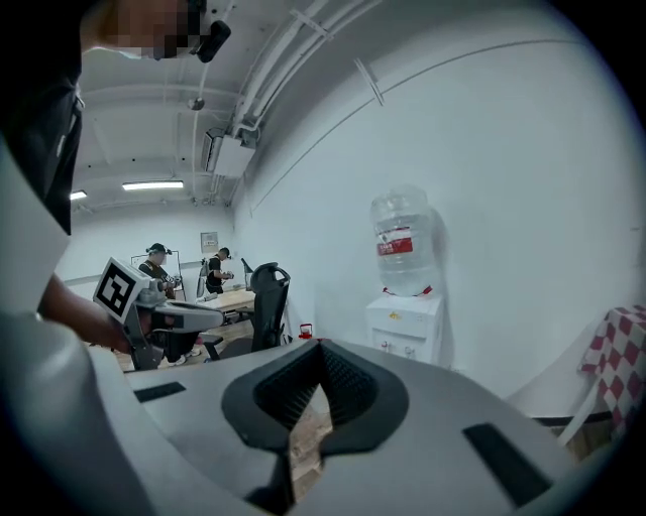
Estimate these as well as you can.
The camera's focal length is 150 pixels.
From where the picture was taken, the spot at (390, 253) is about 23.6 in away.
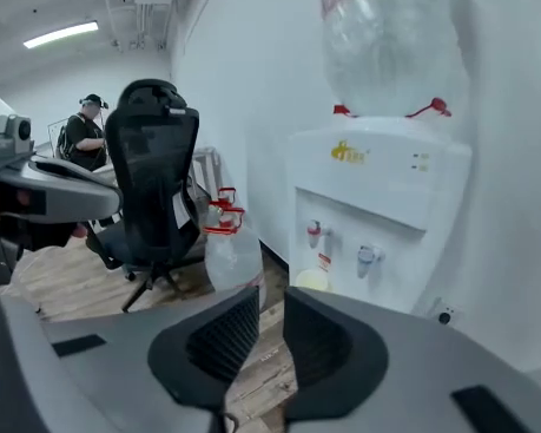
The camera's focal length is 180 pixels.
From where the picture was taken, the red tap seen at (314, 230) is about 12.3 in away.
